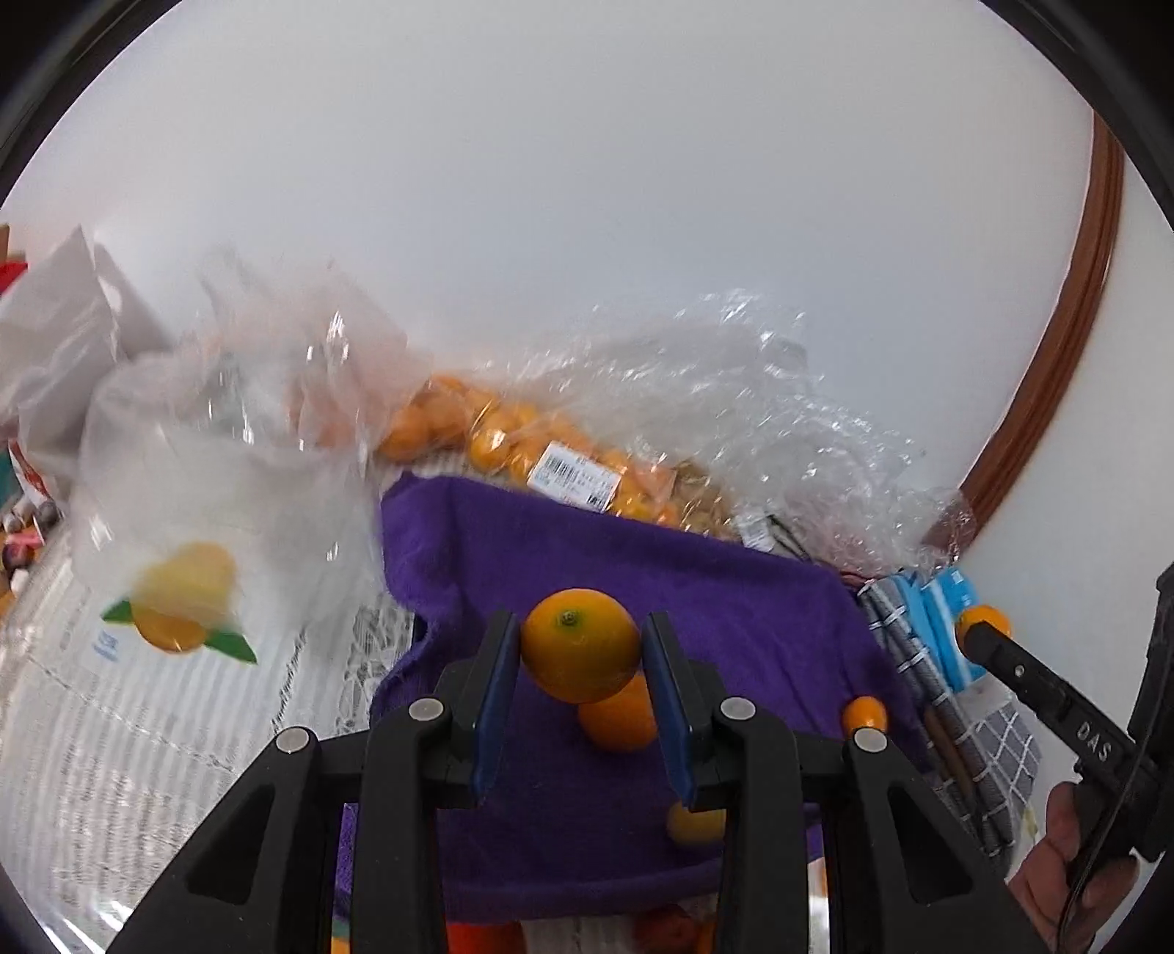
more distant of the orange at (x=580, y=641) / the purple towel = the purple towel
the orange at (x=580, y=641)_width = 3.1 centimeters
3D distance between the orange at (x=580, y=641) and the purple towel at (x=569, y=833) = 10.8 centimeters
